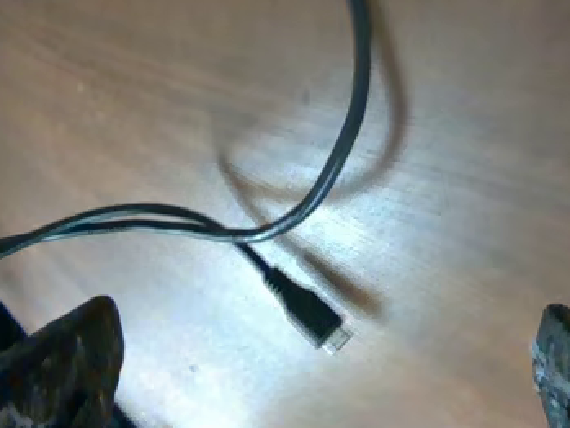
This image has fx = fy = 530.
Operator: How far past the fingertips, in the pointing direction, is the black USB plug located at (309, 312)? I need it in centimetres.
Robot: approx. 10.5 centimetres
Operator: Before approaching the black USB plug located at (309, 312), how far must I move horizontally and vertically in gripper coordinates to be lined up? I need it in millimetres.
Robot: 10 millimetres left, 90 millimetres down
